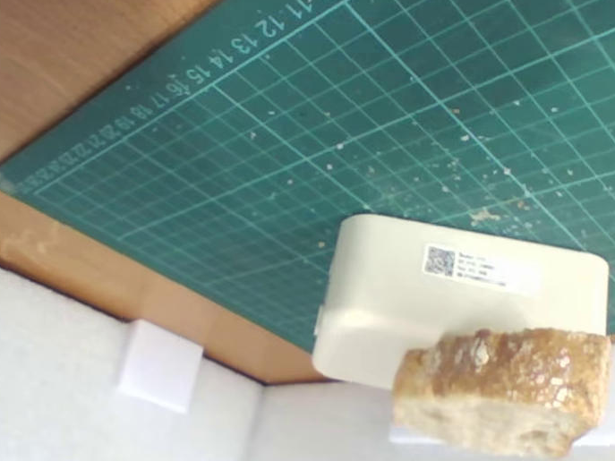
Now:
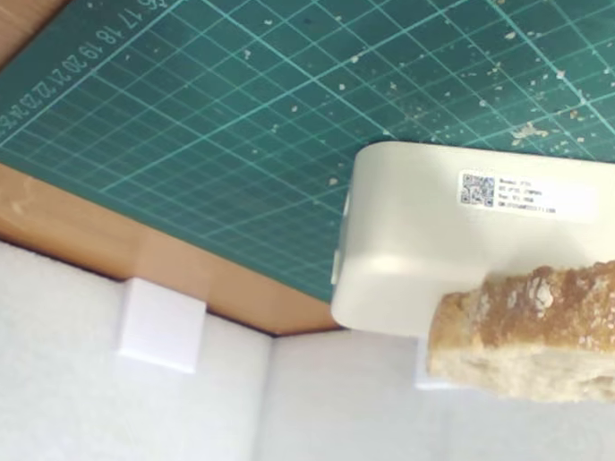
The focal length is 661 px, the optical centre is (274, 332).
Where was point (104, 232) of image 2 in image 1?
[116, 276]
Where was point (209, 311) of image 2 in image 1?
[205, 355]
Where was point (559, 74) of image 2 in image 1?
[506, 171]
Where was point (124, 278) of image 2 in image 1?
[130, 319]
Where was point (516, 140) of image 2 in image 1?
[475, 222]
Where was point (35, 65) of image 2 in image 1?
[76, 131]
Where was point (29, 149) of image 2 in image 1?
[60, 198]
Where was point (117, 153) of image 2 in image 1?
[137, 207]
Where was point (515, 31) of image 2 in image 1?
[468, 135]
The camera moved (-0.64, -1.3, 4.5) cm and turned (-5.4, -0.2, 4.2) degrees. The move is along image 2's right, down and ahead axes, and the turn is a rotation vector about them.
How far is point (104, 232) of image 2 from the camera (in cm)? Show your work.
Match in image 1: (116, 276)
Lens distortion: small
Corrected for the turn = (116, 276) rotated by (5.4, 0.2, -4.2) degrees = (111, 225)
Shift in x = 111 - 104 = 7 px, too small to triangulate
Depth ~ 47.8 cm
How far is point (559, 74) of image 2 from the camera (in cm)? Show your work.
Match in image 1: (506, 171)
Lens distortion: small
Corrected for the turn = (506, 171) rotated by (5.4, 0.2, -4.2) degrees = (500, 86)
Shift in x = 500 - 559 = -59 px
Pixels from centre = 500 - 274 = 226 px
Depth = (focal length * move right - pixels from centre * move ahead) / shift = (661 * (-0.64) - 226 * 4.5) / (-59) = (-423.04 - 1017) / (-59) = -1440.04 / (-59) = 24.4 cm
